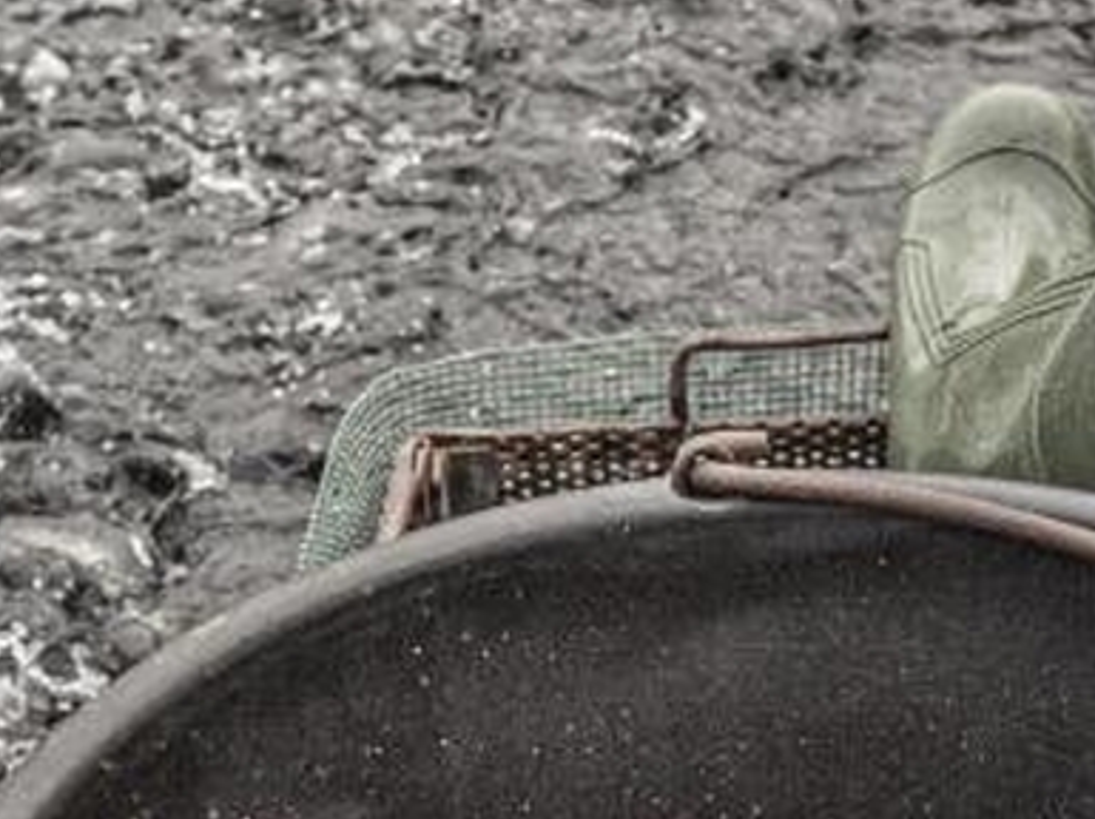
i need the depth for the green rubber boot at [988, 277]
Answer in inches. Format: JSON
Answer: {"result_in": 36.9}
